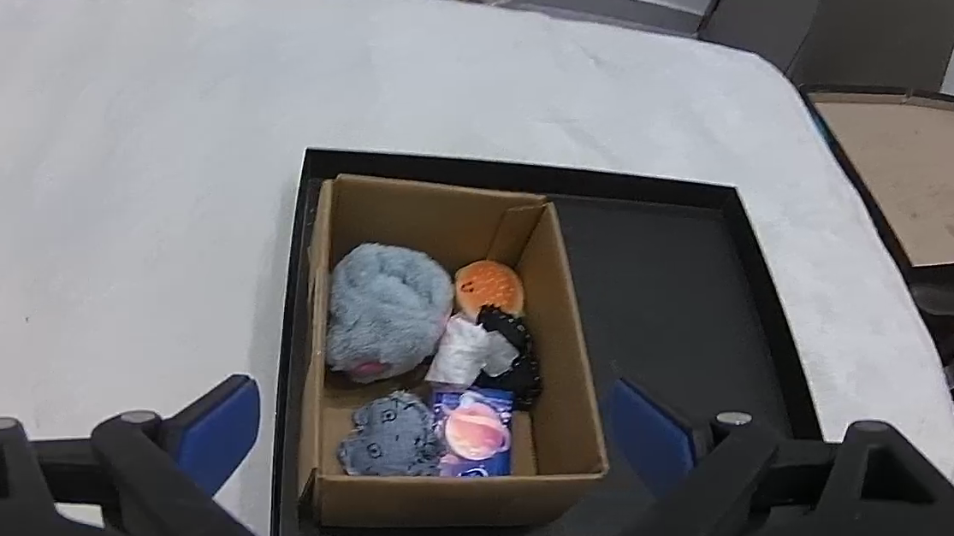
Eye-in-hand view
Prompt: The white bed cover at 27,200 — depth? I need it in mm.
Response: It's roughly 475 millimeters from the lens.

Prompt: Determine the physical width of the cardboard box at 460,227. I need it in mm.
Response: Somewhere near 156 millimeters.

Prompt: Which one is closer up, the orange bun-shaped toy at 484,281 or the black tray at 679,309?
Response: The orange bun-shaped toy is closest.

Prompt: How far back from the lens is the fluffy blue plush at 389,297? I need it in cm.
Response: I'd say 38.6 centimeters.

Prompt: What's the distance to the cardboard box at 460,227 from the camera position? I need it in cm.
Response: Close to 44.1 centimeters.

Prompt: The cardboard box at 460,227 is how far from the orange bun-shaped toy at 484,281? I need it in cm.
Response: Around 4.2 centimeters.

